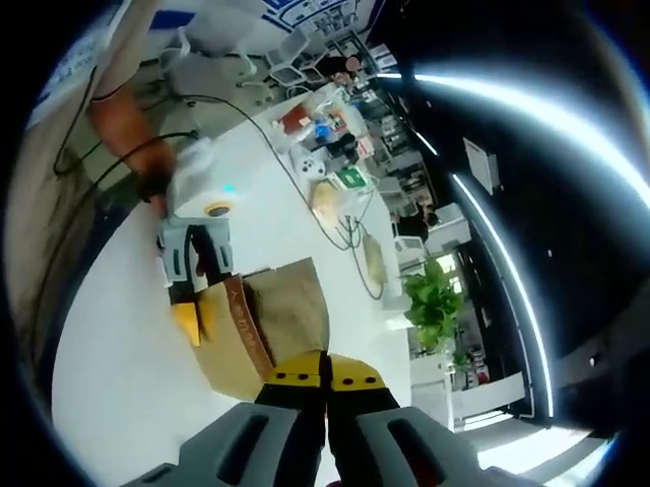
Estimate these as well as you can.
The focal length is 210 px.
Estimate, in the real 3D scene, the distance from point (272, 75) to point (283, 98). A rough figure will do. Write numbers in words.
seventy-eight centimetres
Let me check the distance from point (469, 147) to point (405, 118). A rough figure will do. Write numbers in words.
two hundred seventy-seven centimetres
Give an estimate of the distance between point (476, 350) and point (351, 222). A rough figure will do. Write numbers in words.
six hundred fourteen centimetres
Depth of point (476, 350) minus depth of point (272, 75)? A rough figure will do. Write numbers in words.
two hundred eighty-six centimetres
the depth at point (405, 118)? A rough figure will do. Write numbers in words.
five hundred fifteen centimetres
Which one is farther, camera-wise: point (214, 301) or point (283, 98)?
point (283, 98)
